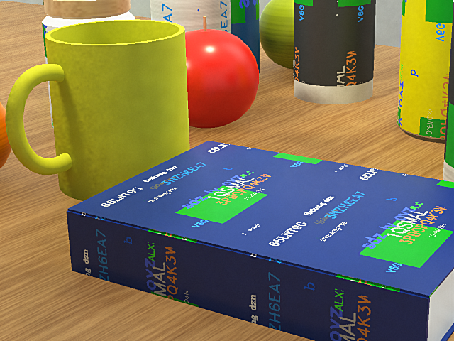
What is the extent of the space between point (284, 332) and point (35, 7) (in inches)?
38.31

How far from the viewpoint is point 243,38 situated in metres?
0.771

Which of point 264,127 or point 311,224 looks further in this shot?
point 264,127

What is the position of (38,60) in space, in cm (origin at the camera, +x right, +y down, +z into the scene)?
(-19.6, -11.5, 91.0)

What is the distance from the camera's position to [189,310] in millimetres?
394

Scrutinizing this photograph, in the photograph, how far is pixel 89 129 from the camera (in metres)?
0.505

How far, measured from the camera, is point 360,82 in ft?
2.352

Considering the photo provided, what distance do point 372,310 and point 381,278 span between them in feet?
0.043

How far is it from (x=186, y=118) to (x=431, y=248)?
0.209 meters

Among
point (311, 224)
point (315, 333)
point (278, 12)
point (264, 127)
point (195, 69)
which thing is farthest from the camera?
point (278, 12)

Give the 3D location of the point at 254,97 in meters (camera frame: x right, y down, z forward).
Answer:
(0.020, -0.054, 0.651)

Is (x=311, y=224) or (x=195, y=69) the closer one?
(x=311, y=224)

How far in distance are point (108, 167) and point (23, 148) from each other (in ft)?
0.162

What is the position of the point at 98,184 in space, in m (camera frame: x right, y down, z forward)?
(-0.076, 0.008, 0.516)

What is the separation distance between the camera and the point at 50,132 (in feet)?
2.169

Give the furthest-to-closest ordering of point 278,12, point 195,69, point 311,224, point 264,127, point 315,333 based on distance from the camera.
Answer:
point 278,12
point 264,127
point 195,69
point 311,224
point 315,333

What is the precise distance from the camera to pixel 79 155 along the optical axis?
0.514m

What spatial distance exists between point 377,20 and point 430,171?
3086mm

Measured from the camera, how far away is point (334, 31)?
69.7 centimetres

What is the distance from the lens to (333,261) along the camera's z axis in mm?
362

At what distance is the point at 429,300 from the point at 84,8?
36.2cm

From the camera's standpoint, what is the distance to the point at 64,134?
0.518 m
